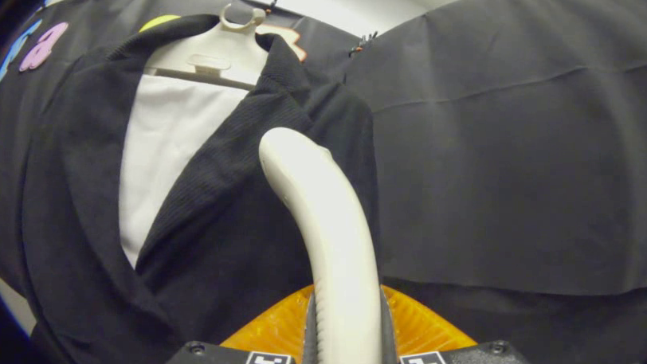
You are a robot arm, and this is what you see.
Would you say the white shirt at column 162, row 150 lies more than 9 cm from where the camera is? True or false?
True.
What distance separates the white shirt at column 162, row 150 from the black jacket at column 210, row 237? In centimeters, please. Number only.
8.3
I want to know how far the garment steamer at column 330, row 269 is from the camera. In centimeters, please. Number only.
10.6
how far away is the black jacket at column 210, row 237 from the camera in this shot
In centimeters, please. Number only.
16.2
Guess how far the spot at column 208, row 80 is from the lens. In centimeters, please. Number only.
19.6
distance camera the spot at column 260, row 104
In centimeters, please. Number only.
18.3
